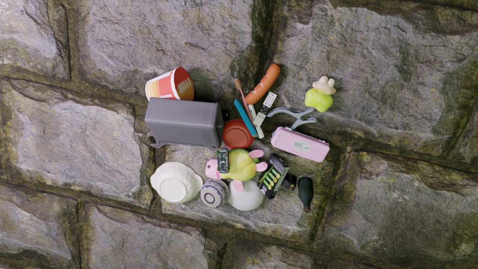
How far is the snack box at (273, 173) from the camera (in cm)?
124.7
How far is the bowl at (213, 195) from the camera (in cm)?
131.0
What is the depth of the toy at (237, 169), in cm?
124.6
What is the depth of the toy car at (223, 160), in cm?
118.4
